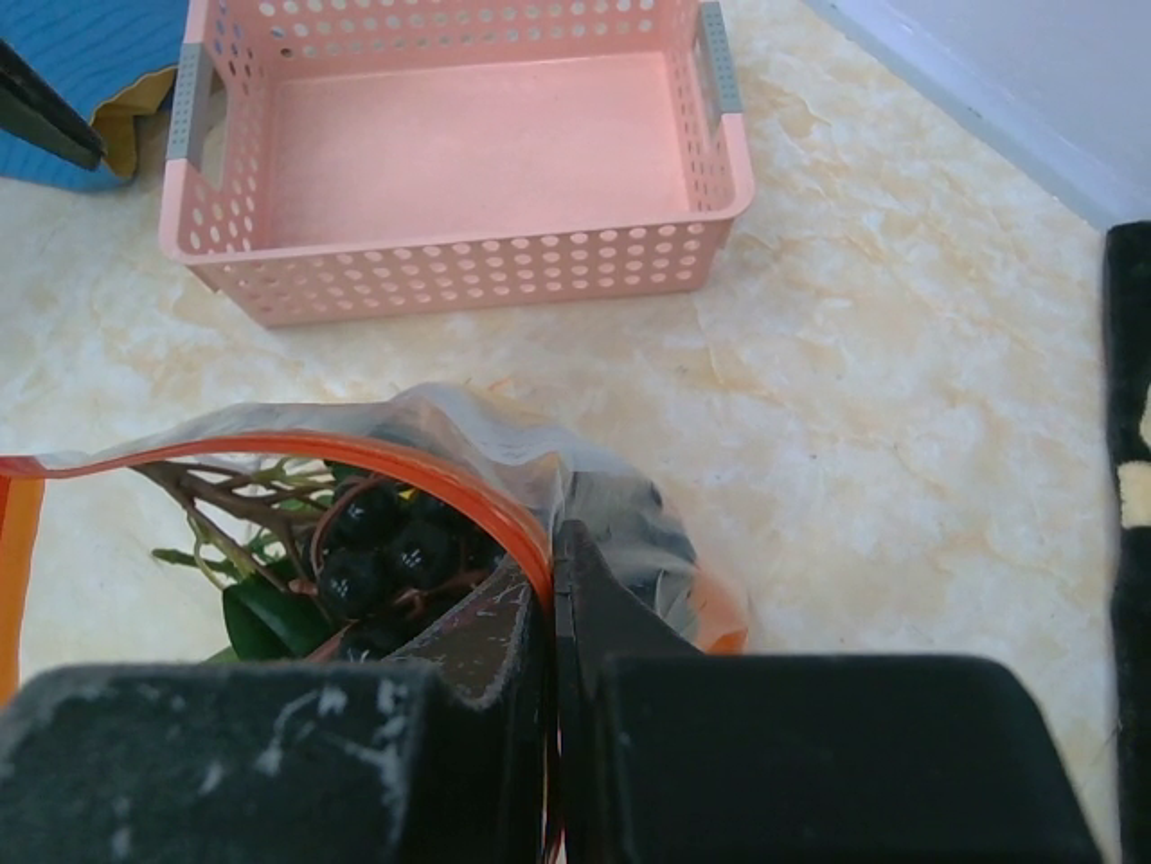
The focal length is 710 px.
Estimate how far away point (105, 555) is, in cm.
37.4
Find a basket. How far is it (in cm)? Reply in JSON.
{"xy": [434, 153], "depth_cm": 45.6}
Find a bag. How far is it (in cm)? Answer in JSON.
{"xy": [434, 531], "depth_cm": 17.7}
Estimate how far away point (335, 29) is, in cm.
44.7
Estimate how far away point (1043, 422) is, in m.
0.390
